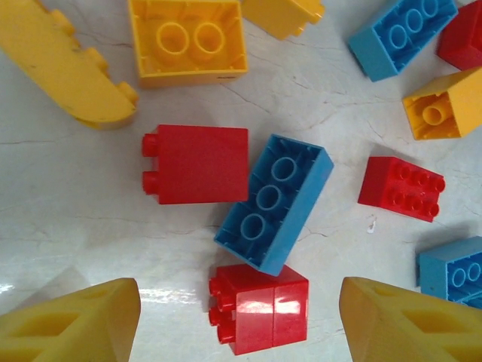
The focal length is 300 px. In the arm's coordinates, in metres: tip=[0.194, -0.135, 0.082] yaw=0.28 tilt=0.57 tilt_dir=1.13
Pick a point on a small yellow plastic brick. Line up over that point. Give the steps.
Small yellow plastic brick: at (38, 41)
Where the gripper would land: (188, 244)
Gap right in the image ≈ -0.059 m
Gap up in the image ≈ 0.082 m
Image right, in the arm's axes = (cos(yaw), sin(yaw)) = (cos(0.28), sin(0.28)) = (0.961, 0.276)
Image up, in the arm's axes = (-sin(yaw), cos(yaw)) = (-0.276, 0.961)
Move = gap right × image right + gap up × image up = -0.059 × (0.961, 0.276) + 0.082 × (-0.276, 0.961) = (-0.079, 0.063) m
New position = tip + move = (0.194, -0.135) + (-0.079, 0.063) = (0.115, -0.072) m
Distance to move = √((-0.079)² + 0.063²) = 0.101 m
Lined up before moving (within 0.02 m)? 0.101 ≥ 0.02, so no
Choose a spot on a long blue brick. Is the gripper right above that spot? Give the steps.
Long blue brick: at (260, 230)
Where the gripper would land: (188, 244)
Gap right in the image ≈ 0.032 m
Gap up in the image ≈ 0.009 m
Image right, in the arm's axes = (cos(yaw), sin(yaw)) = (cos(0.28), sin(0.28)) = (0.961, 0.276)
Image up, in the arm's axes = (-sin(yaw), cos(yaw)) = (-0.276, 0.961)
Move = gap right × image right + gap up × image up = 0.032 × (0.961, 0.276) + 0.009 × (-0.276, 0.961) = (0.028, 0.017) m
New position = tip + move = (0.194, -0.135) + (0.028, 0.017) = (0.222, -0.118) m
Distance to move = √(0.028² + 0.017²) = 0.033 m
Lined up (within 0.02 m)? 0.033 ≥ 0.02, so no
